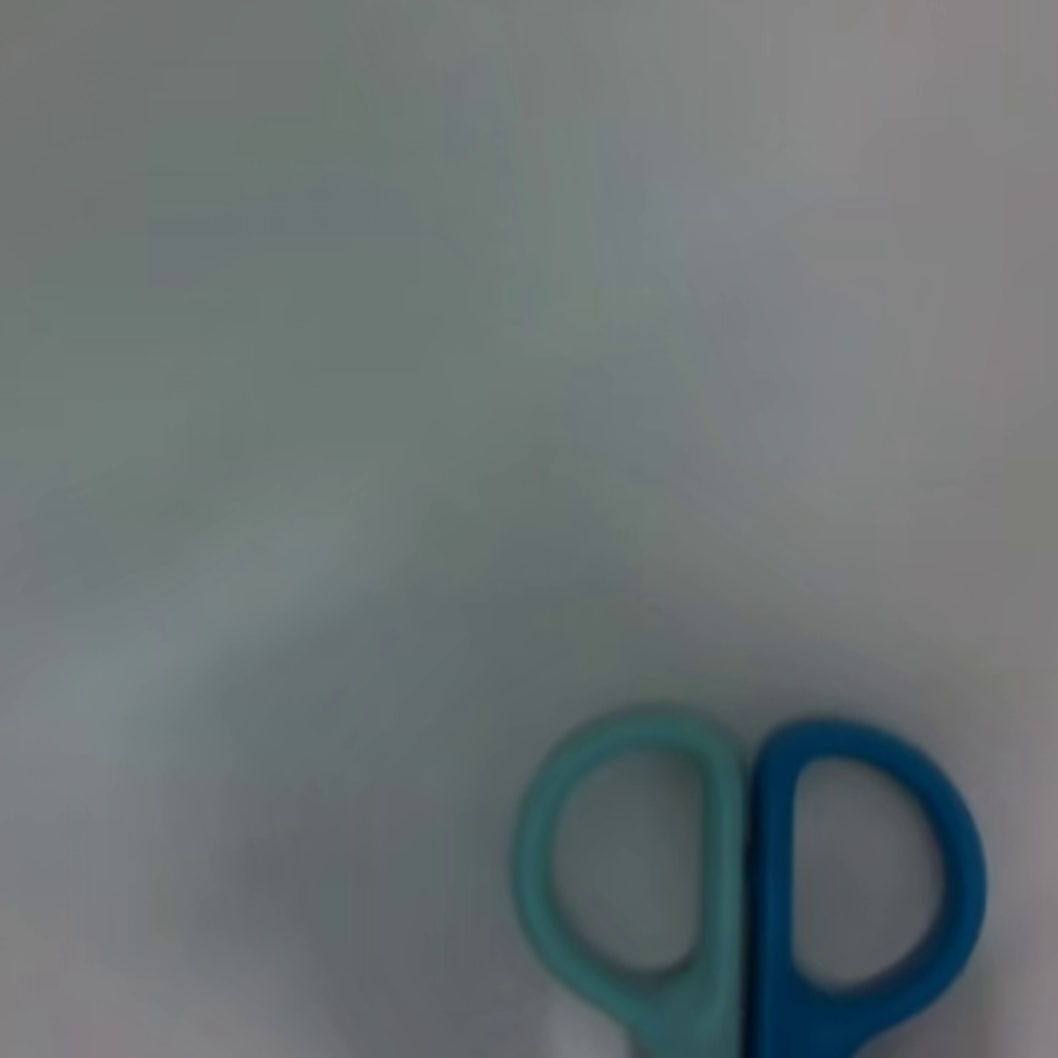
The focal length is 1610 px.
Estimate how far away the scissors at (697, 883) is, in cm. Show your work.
Physical size ≈ 5.2 cm
Opposite edges: (514, 883), (984, 883)
Apparent size = 984 - 514 = 470 px
Distance = focal length * physical size / apparent size = 1610 * 5.2 / 470 = 17.8 cm
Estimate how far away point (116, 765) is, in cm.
19.4
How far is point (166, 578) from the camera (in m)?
0.196
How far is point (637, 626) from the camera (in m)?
0.191
